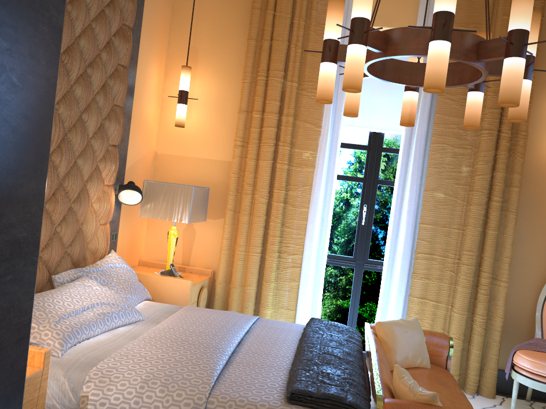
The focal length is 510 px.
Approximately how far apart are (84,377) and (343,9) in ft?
7.16

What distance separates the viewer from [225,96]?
469cm

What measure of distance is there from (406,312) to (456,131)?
1.58 m

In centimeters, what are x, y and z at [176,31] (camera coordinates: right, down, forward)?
(-88, -159, 475)

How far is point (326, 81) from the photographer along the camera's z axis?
2635 mm

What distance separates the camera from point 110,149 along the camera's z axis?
3742 millimetres

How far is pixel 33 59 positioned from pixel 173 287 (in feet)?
10.8

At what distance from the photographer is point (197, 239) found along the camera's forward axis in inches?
186

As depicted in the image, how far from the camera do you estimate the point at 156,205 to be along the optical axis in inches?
160

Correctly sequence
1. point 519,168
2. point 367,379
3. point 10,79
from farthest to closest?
point 519,168, point 367,379, point 10,79

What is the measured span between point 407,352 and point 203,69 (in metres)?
3.00

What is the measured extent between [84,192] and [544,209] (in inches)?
143

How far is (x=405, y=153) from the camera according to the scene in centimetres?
437

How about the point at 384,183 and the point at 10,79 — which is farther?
the point at 384,183

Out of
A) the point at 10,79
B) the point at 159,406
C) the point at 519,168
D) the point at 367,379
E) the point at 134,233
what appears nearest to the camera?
the point at 10,79

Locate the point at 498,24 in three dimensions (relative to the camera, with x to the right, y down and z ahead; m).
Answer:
(1.82, -1.45, 4.16)

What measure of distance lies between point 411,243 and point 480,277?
2.02 feet

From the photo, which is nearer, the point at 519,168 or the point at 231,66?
the point at 519,168

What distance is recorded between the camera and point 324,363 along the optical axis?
2.66 meters

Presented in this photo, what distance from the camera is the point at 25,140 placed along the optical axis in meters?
0.91

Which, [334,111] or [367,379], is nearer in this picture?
[367,379]

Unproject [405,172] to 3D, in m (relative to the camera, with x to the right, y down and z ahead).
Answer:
(1.13, -0.28, 4.38)

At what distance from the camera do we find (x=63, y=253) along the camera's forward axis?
330 centimetres
